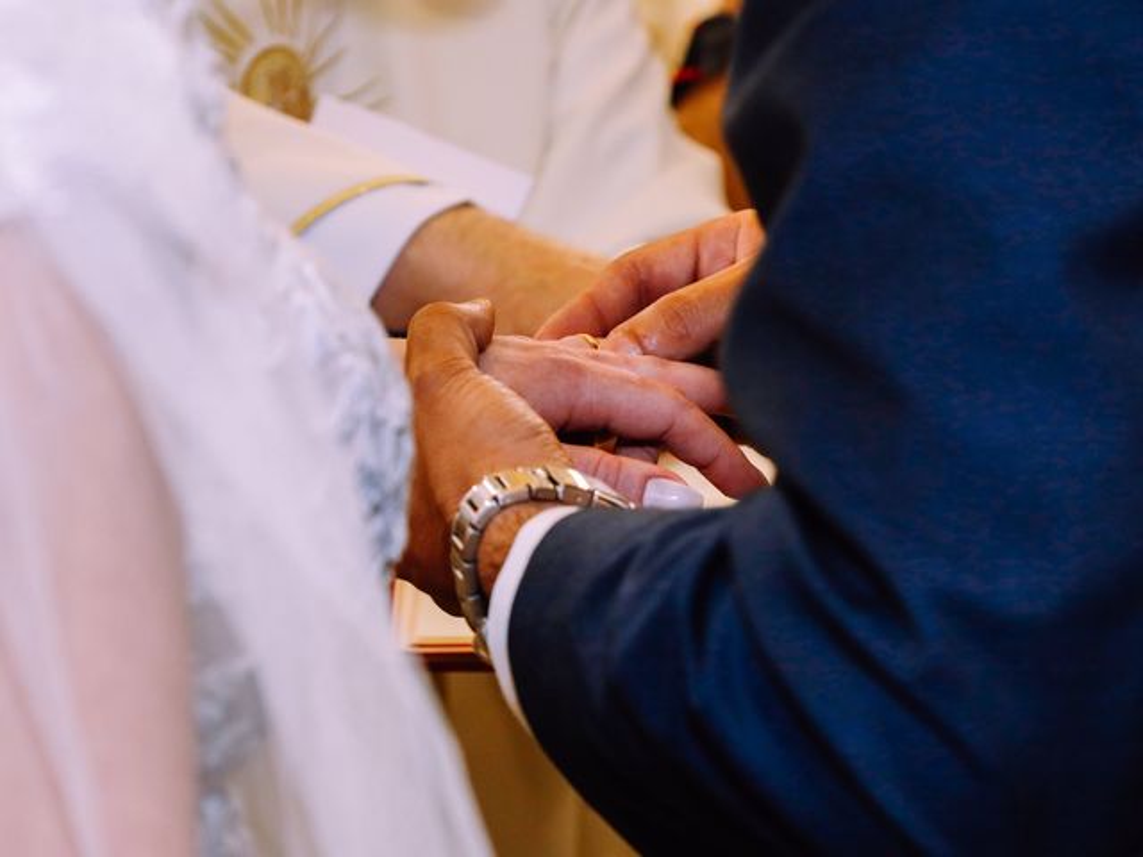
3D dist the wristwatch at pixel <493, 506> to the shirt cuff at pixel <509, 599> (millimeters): 55
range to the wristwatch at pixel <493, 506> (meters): 1.114
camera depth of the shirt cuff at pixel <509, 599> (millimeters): 1077
